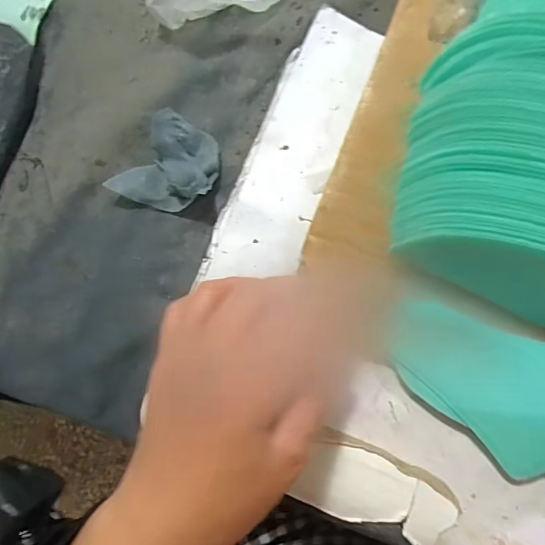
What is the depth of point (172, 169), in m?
0.265
